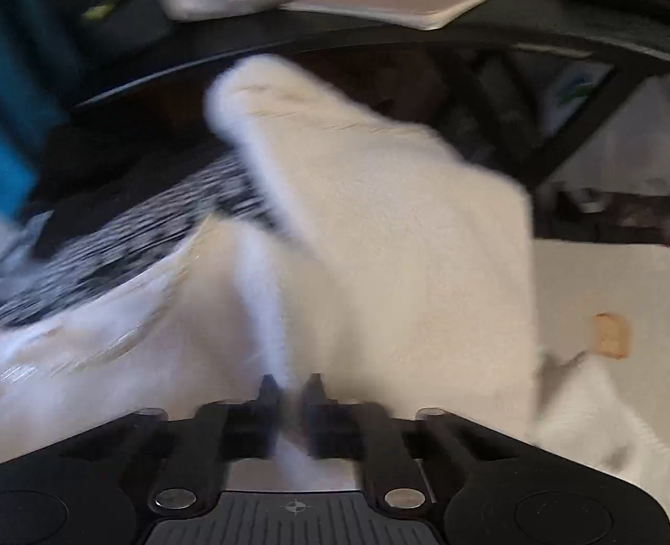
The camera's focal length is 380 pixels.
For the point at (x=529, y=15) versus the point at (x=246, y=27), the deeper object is the point at (x=246, y=27).
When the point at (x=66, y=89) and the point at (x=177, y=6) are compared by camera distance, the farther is the point at (x=66, y=89).
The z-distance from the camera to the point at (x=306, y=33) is eleven inches.
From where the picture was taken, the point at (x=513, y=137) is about seventeen inches away.
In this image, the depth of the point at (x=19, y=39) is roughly twelve inches.
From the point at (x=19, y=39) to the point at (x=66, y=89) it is four inches.
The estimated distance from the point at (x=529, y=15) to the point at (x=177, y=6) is fourteen inches.
